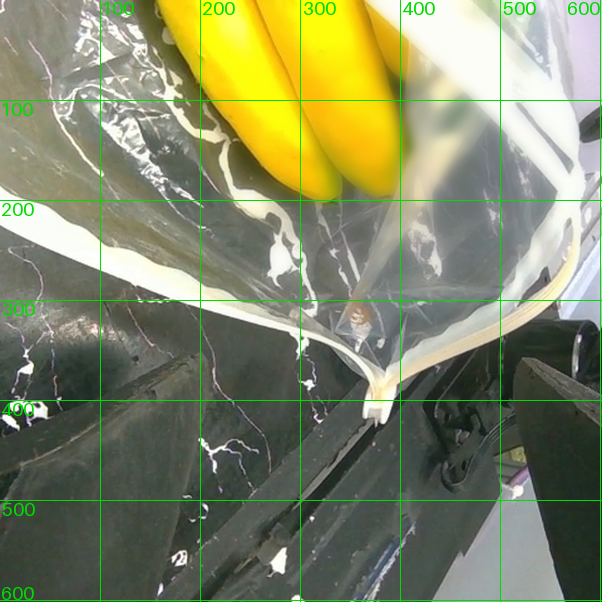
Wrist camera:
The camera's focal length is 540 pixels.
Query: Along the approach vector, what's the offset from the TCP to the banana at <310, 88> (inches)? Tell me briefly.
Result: Something like 3.9 inches.
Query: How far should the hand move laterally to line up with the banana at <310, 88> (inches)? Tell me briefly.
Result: Looks like 0.7 inches left.
